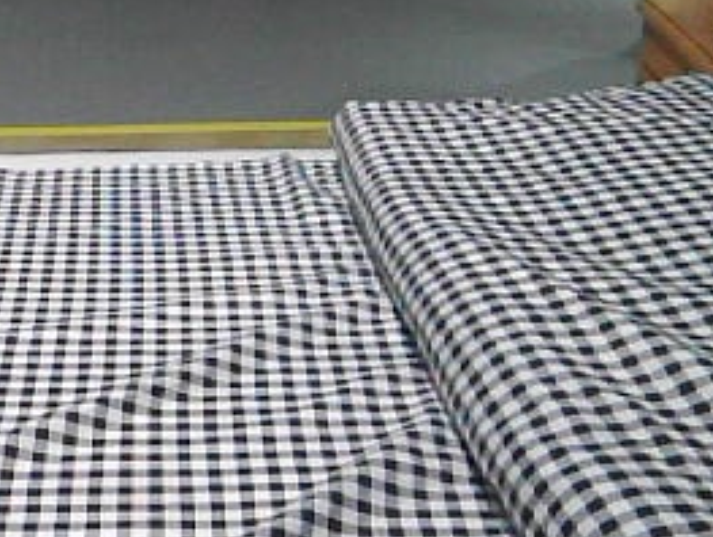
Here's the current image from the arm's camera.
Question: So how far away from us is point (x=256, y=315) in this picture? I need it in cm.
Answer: ~115.5cm

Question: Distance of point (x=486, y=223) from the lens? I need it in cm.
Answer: ~117.7cm

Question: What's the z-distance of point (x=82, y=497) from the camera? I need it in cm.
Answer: ~89.8cm

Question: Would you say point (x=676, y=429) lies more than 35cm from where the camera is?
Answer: yep

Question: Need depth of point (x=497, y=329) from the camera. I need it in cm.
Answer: ~99.5cm

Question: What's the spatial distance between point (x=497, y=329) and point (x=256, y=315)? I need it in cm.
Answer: ~24.7cm

